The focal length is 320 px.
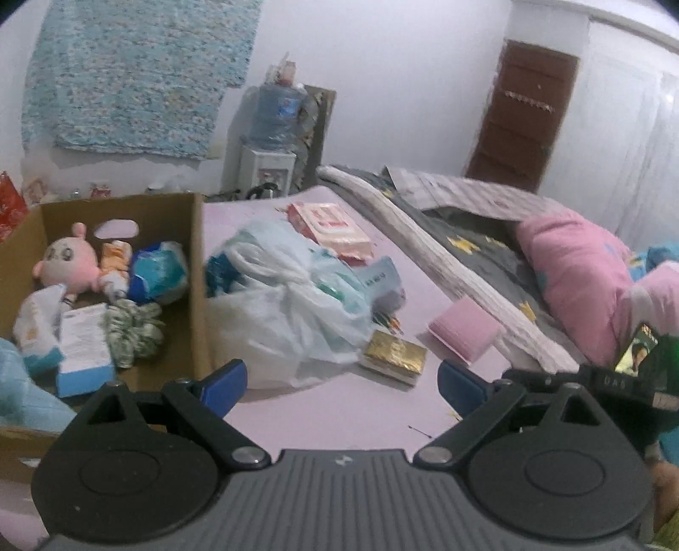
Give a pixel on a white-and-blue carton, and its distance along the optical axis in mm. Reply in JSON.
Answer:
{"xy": [83, 352], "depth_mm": 251}

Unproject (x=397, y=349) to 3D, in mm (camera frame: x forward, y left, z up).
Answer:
(382, -69, -75)

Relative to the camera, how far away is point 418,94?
2.077 meters

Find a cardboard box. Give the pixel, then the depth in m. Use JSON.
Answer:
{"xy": [200, 271], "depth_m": 0.285}

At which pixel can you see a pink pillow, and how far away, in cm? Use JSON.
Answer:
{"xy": [582, 271], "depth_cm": 48.8}

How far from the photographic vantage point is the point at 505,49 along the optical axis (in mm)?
2100

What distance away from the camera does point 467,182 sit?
1032 mm

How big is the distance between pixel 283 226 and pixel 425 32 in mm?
2420

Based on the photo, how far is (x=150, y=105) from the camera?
4.202 ft

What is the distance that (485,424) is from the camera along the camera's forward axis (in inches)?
2.75

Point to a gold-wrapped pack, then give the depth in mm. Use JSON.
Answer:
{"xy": [395, 356], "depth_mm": 373}

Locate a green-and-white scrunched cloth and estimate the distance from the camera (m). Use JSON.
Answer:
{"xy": [134, 335], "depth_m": 0.292}

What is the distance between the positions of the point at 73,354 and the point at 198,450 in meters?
0.315

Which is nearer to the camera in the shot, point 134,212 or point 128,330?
point 128,330

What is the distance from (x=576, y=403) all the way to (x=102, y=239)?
0.559 metres

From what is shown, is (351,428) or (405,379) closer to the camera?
(351,428)

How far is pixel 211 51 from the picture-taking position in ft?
4.170

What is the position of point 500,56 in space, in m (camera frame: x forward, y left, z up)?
(2.169, -1.546, 2.266)

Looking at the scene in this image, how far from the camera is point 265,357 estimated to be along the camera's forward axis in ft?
1.000

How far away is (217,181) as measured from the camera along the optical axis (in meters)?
1.806

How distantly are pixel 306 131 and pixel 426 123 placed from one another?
1132 mm

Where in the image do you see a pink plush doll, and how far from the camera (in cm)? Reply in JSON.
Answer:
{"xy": [70, 261], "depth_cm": 30.0}

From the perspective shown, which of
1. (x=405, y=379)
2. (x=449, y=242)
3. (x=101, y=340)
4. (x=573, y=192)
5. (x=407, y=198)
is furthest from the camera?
(x=573, y=192)
